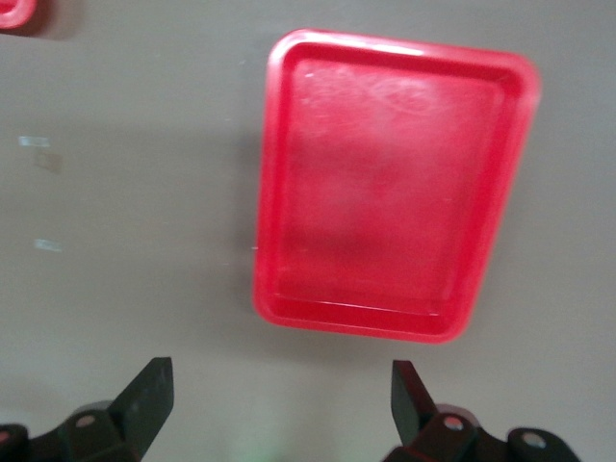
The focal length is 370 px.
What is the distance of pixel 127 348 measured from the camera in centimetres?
52.8

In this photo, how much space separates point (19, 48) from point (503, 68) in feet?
1.640

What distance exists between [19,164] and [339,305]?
0.424m

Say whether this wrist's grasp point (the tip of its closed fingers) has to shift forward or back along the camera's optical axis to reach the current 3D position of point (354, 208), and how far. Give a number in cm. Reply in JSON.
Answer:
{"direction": "forward", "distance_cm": 27.3}

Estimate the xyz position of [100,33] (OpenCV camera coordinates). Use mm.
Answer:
(-219, -209, 385)

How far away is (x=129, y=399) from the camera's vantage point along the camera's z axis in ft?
0.384

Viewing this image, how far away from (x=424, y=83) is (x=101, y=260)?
1.459ft

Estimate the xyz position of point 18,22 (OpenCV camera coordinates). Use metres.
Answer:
(-0.279, -0.201, 0.354)

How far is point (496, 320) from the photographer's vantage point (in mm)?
482

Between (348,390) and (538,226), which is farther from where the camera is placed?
(348,390)

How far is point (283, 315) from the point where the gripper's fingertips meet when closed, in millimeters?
303

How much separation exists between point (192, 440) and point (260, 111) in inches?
20.18

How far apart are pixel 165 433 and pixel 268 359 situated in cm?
22.8

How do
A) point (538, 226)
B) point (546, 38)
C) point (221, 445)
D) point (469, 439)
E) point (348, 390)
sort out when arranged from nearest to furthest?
point (469, 439), point (546, 38), point (538, 226), point (348, 390), point (221, 445)

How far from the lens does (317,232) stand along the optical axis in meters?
0.448

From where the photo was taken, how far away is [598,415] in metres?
0.528

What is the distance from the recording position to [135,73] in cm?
39.8

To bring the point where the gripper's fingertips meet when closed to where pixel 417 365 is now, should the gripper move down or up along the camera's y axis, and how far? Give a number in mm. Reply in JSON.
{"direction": "down", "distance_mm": 124}

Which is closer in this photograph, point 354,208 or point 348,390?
point 354,208

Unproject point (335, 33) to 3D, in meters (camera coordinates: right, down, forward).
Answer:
(0.024, -0.191, 0.355)

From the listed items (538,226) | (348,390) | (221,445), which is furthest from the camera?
(221,445)

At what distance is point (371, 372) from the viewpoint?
0.521 metres

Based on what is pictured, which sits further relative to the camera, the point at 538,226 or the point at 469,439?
the point at 538,226

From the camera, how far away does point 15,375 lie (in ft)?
1.823

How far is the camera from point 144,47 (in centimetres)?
38.8

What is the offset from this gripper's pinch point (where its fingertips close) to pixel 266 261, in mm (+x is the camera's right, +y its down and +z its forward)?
(-41, -26, 272)

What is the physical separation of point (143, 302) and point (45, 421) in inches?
11.66
